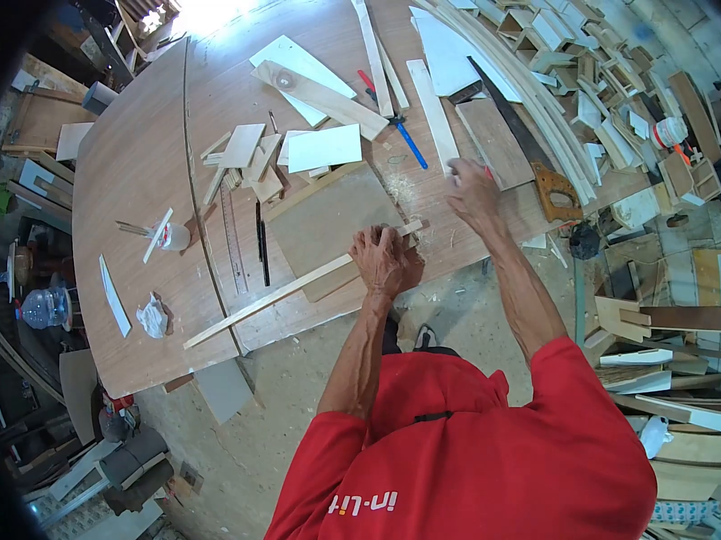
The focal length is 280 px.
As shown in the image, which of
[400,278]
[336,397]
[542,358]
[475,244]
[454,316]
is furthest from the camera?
[454,316]

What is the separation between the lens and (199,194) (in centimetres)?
60.0

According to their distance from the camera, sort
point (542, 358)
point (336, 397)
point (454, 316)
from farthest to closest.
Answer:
point (454, 316) → point (336, 397) → point (542, 358)

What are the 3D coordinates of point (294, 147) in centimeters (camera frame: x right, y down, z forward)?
(-14.6, -26.2, 54.5)

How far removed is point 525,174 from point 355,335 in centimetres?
47.0

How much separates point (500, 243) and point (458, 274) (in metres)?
0.93

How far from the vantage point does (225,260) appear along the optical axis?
0.58 metres

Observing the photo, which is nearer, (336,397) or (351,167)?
(336,397)

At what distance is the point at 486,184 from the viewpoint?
1.280 feet

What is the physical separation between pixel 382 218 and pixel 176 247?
47.7cm

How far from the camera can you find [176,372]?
0.59 metres

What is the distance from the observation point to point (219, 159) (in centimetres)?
56.5

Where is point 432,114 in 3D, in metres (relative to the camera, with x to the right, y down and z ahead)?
(0.150, -0.344, 0.526)

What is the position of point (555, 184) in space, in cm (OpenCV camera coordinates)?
(42.2, -19.5, 47.7)

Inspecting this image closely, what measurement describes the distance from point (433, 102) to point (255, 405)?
1.59 meters

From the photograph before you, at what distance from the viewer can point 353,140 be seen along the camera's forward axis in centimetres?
51.7

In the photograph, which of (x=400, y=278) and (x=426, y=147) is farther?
(x=426, y=147)

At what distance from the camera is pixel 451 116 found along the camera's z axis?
0.52 metres

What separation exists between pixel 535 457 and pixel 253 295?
1.851 feet

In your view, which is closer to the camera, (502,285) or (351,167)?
(502,285)

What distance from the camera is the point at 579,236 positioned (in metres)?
1.15

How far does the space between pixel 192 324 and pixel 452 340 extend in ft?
3.69

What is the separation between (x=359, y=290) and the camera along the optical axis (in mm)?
545
